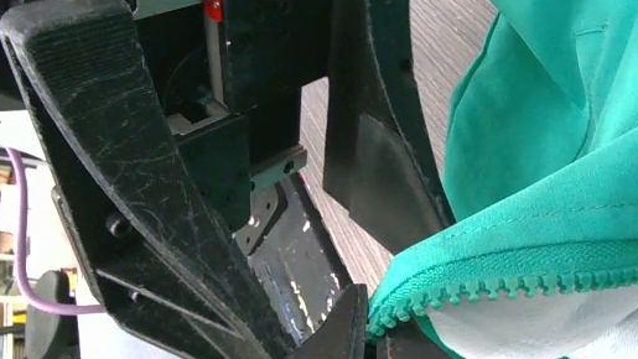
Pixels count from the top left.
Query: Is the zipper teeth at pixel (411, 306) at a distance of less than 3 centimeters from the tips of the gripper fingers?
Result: no
